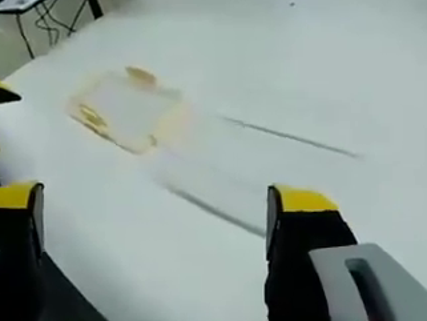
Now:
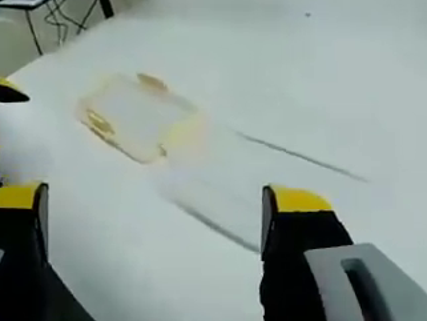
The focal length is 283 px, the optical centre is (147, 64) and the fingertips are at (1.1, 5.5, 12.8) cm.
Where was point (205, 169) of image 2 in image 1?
[197, 155]
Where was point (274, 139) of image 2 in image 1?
[264, 122]
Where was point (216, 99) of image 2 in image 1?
[204, 88]
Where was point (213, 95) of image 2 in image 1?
[201, 84]
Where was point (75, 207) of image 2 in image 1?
[70, 199]
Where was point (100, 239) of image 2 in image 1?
[96, 229]
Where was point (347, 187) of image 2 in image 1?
[340, 164]
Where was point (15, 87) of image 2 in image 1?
[6, 87]
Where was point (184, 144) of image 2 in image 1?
[175, 133]
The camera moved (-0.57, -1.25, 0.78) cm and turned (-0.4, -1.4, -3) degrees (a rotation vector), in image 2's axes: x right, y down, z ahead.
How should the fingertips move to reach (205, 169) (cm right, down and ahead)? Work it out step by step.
Same point in image 1: (197, 155)
Lens distortion: too large to triangulate
Depth ≈ 27.4 cm
Right of the camera ≈ 6.0 cm
Down from the camera ≈ 10.9 cm
Offset = (right, down, depth) - fingertips = (6.0, 10.9, 27.4) - (1.1, 5.5, 12.8) = (4.9, 5.4, 14.6) cm
Between the fingers? no
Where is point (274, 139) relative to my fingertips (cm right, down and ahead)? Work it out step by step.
Same point in image 1: (264, 122)
Lens distortion: too large to triangulate
Depth ≈ 28.2 cm
Right of the camera ≈ 14.0 cm
Down from the camera ≈ 8.2 cm
Offset = (right, down, depth) - fingertips = (14.0, 8.2, 28.2) - (1.1, 5.5, 12.8) = (12.9, 2.7, 15.4) cm
Between the fingers? no
